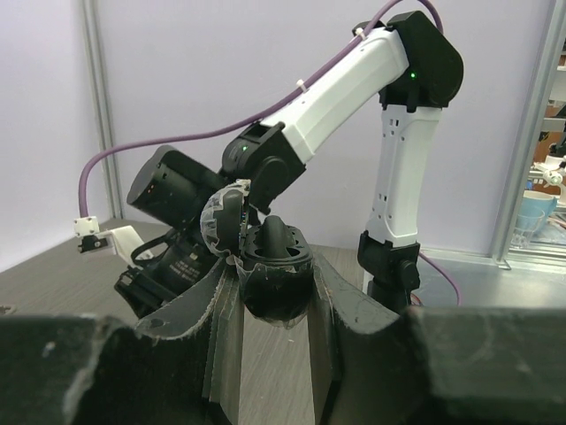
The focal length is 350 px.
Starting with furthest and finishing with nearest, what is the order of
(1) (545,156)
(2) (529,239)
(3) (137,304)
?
(1) (545,156)
(2) (529,239)
(3) (137,304)

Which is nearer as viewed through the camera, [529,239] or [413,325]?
[413,325]

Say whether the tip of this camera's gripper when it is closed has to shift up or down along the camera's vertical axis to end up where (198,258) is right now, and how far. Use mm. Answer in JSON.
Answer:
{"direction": "down", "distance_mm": 27}

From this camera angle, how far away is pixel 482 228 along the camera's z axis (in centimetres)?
79.3

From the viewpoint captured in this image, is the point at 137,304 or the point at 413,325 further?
the point at 137,304

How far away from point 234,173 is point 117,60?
72.9 centimetres

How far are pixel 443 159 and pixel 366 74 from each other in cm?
46.9

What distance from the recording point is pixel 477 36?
679mm

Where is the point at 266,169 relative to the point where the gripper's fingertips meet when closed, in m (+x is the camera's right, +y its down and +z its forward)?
(-0.013, -0.061, 0.186)

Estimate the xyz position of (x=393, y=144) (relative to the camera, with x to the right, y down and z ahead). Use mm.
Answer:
(147, -93, 465)

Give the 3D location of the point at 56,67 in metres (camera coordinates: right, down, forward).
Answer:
(-0.523, -0.337, 0.788)

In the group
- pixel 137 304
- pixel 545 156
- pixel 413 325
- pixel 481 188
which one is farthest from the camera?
pixel 545 156

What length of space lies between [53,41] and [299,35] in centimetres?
55.2

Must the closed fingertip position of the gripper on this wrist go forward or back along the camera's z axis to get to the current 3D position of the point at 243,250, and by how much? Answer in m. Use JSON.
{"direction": "back", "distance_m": 0.021}

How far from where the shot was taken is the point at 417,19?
370mm

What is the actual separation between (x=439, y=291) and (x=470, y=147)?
0.322m

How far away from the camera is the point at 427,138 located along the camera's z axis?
0.458 m

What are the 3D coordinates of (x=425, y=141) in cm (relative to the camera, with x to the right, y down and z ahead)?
(18.9, -9.7, 45.9)

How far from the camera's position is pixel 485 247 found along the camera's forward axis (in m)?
0.804

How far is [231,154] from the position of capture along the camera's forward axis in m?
0.370

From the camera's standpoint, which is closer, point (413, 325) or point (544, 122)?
point (413, 325)

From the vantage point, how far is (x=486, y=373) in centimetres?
3.1

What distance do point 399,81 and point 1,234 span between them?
820 mm

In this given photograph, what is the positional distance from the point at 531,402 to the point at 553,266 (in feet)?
3.121

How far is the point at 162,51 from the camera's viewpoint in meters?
0.837

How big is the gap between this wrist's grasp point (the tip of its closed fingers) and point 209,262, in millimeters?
219

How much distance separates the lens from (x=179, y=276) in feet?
1.143
